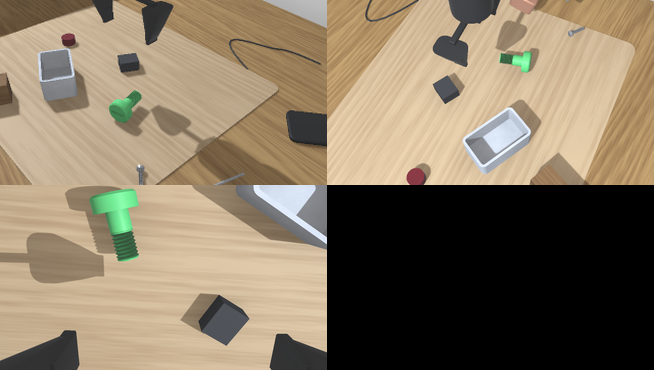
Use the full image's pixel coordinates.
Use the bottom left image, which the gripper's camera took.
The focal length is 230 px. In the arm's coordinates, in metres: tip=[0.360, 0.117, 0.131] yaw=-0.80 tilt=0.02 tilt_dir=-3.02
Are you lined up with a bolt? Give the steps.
Bolt: pixel (118, 219)
Going straight down, the gripper lands at: (169, 275)
Offset right in the picture ≈ -0.044 m
Offset up in the picture ≈ 0.055 m
Picture right, in the arm's axes = (cos(yaw), sin(yaw)) = (cos(-0.80), sin(-0.80)) = (0.697, -0.717)
Picture up, in the arm's axes = (-sin(yaw), cos(yaw)) = (0.717, 0.697)
Move = offset right × picture right + offset up × picture up = -0.044 × (0.697, -0.717) + 0.055 × (0.717, 0.697) = (0.009, 0.070) m
New position = tip + move = (0.360, 0.117) + (0.009, 0.070) = (0.369, 0.187) m
Length of the move = √(0.009² + 0.070²) = 0.071 m
Lined up (within 0.02 m)? 0.071 ≥ 0.02, so no
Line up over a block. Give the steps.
Block: pixel (223, 320)
Going straight down, the gripper lands at: (169, 275)
Offset right in the picture ≈ 0.053 m
Offset up in the picture ≈ -0.037 m
Picture right, in the arm's axes = (cos(yaw), sin(yaw)) = (cos(-0.80), sin(-0.80)) = (0.697, -0.717)
Picture up, in the arm's axes = (-sin(yaw), cos(yaw)) = (0.717, 0.697)
Move = offset right × picture right + offset up × picture up = 0.053 × (0.697, -0.717) + (-0.037) × (0.717, 0.697) = (0.010, -0.064) m
New position = tip + move = (0.360, 0.117) + (0.010, -0.064) = (0.370, 0.053) m
Length of the move = √(0.010² + (-0.064)²) = 0.065 m
Lined up already (within 0.02 m)? 0.065 ≥ 0.02, so no
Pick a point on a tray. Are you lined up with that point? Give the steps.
Tray: pixel (296, 202)
Going straight down, the gripper lands at: (169, 275)
Offset right in the picture ≈ 0.110 m
Offset up in the picture ≈ 0.073 m
Picture right, in the arm's axes = (cos(yaw), sin(yaw)) = (cos(-0.80), sin(-0.80)) = (0.697, -0.717)
Picture up, in the arm's axes = (-sin(yaw), cos(yaw)) = (0.717, 0.697)
Move = offset right × picture right + offset up × picture up = 0.110 × (0.697, -0.717) + 0.073 × (0.717, 0.697) = (0.129, -0.028) m
New position = tip + move = (0.360, 0.117) + (0.129, -0.028) = (0.489, 0.089) m
Length of the move = √(0.129² + (-0.028)²) = 0.132 m
Lined up (within 0.02 m)? 0.132 ≥ 0.02, so no
